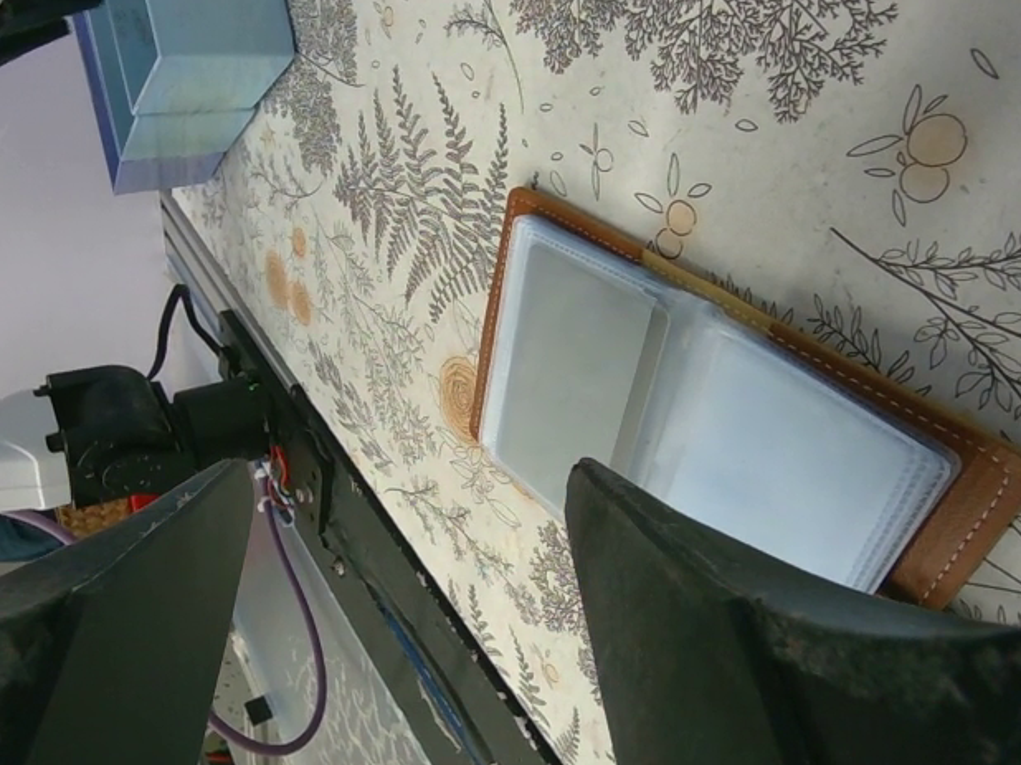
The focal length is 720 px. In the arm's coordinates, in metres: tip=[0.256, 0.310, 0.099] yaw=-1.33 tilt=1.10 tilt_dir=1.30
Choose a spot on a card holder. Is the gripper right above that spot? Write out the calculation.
Card holder: pixel (702, 336)
Going straight down, the gripper lands at: (681, 383)
Error right in the picture ≈ 0.005 m
Error up in the picture ≈ 0.014 m
Picture right, in the arm's axes = (cos(yaw), sin(yaw)) = (cos(-1.33), sin(-1.33)) = (0.238, -0.971)
Picture up, in the arm's axes = (-sin(yaw), cos(yaw)) = (0.971, 0.238)
Move = error right × picture right + error up × picture up = 0.005 × (0.238, -0.971) + 0.014 × (0.971, 0.238) = (0.015, -0.002) m
Goal = tip + move = (0.256, 0.310) + (0.015, -0.002) = (0.271, 0.308) m
Distance to move = √(0.015² + (-0.002)²) = 0.015 m
Lined up (within 0.02 m)? 0.015 < 0.02, so yes
